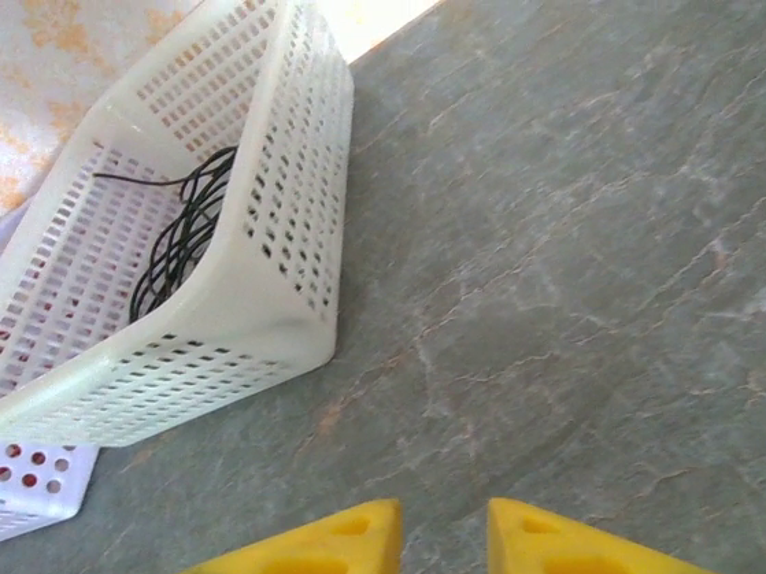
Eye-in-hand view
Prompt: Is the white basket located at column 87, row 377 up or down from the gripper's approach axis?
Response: down

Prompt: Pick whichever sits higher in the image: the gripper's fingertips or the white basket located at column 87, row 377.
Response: the white basket located at column 87, row 377

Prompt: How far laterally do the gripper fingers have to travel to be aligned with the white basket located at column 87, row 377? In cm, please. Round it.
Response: left 14

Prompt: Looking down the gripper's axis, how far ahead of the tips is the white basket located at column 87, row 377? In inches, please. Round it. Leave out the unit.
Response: 4

